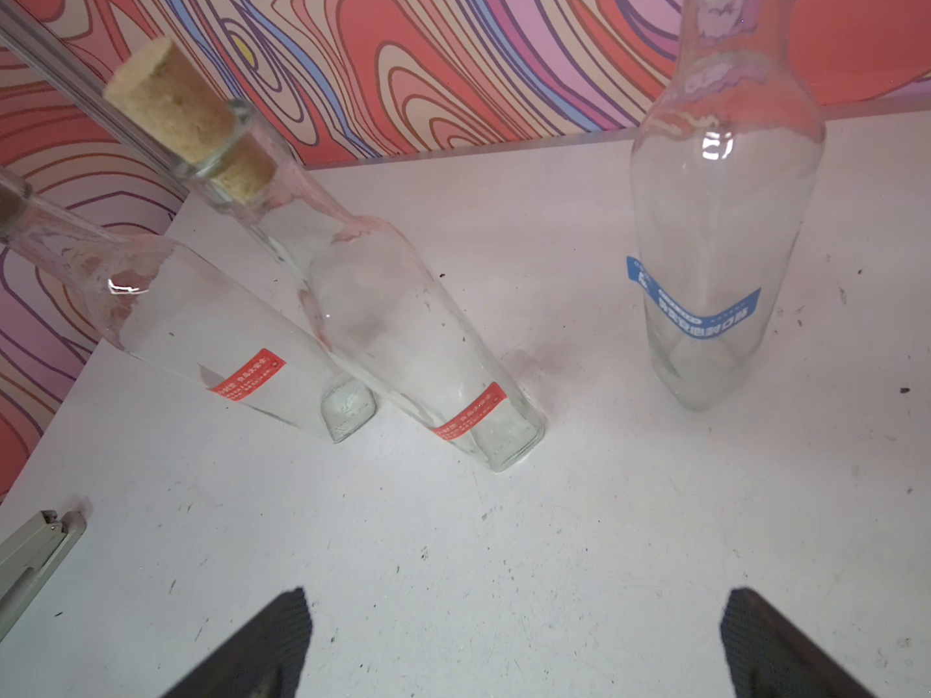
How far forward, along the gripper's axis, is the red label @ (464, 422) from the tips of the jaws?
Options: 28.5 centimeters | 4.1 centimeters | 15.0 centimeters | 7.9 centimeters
15.0 centimeters
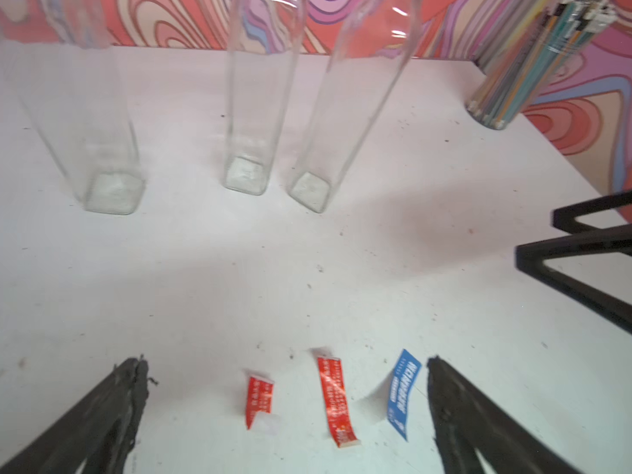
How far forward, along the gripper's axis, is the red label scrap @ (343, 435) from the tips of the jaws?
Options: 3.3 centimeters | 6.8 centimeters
6.8 centimeters
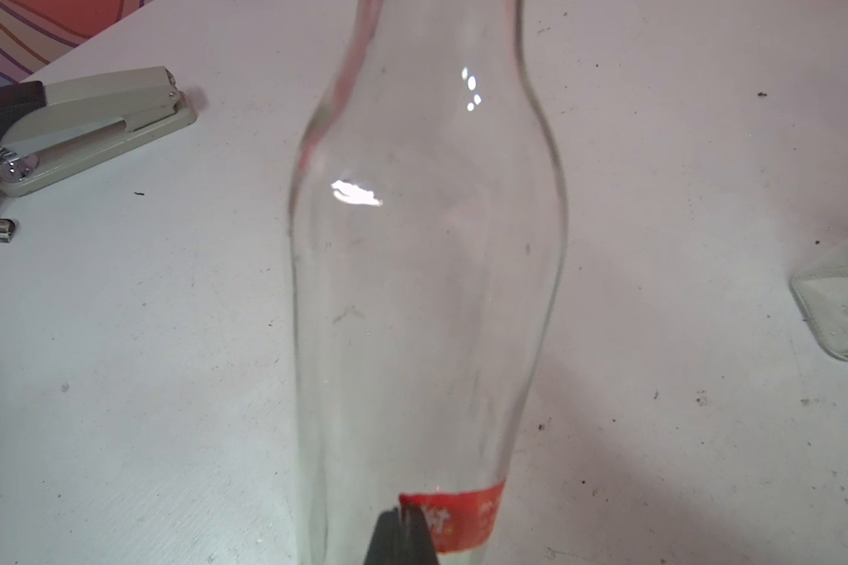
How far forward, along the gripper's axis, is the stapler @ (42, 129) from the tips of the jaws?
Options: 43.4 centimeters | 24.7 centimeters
24.7 centimeters
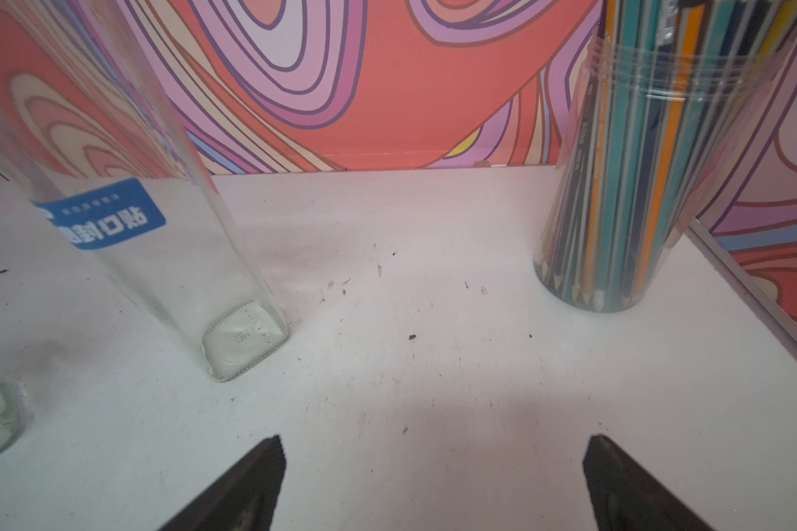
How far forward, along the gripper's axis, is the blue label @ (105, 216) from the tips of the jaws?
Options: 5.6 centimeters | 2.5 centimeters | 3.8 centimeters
5.6 centimeters
